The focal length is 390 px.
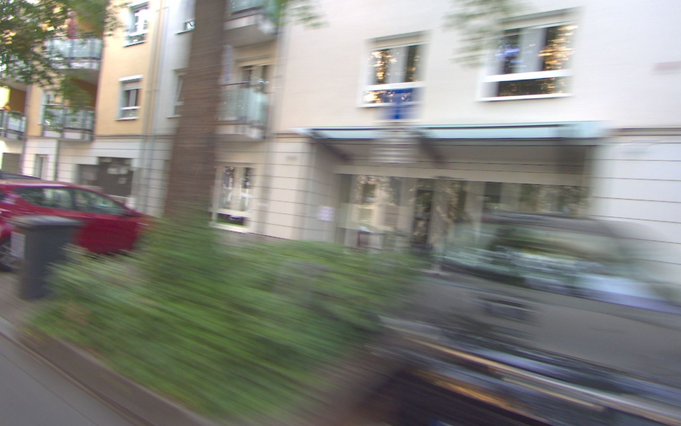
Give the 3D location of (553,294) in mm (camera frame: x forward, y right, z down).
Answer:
(2664, 1468, 540)

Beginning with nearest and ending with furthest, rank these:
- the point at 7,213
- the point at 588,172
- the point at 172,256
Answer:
the point at 172,256 → the point at 7,213 → the point at 588,172

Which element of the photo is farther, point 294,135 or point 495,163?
point 294,135

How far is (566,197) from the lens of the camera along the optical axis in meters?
10.6

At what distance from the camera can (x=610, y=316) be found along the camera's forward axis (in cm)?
222

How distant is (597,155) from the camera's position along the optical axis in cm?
773

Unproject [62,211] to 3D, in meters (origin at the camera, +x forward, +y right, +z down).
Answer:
(6.86, -5.02, -0.03)

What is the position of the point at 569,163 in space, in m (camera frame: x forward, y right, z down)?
(7.74, 4.53, -0.93)

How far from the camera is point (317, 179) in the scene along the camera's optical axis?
10.6m

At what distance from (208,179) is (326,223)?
7725 millimetres

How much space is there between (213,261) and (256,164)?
324 inches

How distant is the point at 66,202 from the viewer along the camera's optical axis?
7004 millimetres

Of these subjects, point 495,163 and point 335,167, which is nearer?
point 495,163

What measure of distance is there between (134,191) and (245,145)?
574 centimetres

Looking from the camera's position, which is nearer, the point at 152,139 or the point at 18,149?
the point at 152,139

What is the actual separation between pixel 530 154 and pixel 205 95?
7047 millimetres

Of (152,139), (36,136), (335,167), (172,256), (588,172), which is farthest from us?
(36,136)

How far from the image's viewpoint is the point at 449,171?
383 inches

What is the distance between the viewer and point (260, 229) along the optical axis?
35.4ft

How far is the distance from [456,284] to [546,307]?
0.55m

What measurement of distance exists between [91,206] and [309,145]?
5.19 metres

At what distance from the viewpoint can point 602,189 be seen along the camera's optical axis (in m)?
6.90

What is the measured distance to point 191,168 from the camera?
3532mm
